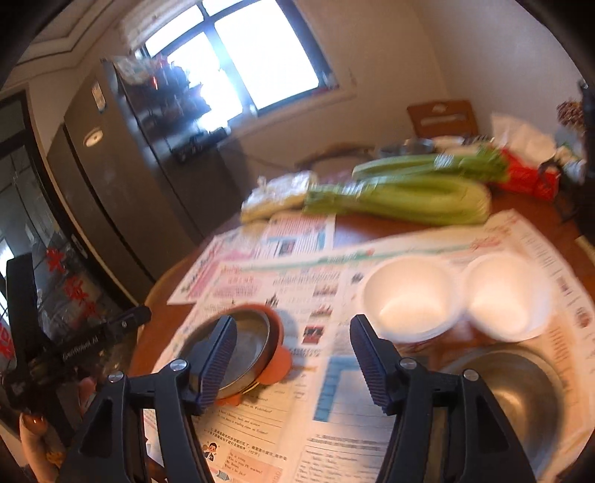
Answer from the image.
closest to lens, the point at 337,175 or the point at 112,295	The point at 337,175.
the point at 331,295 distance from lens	306mm.
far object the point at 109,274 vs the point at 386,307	The point at 109,274.
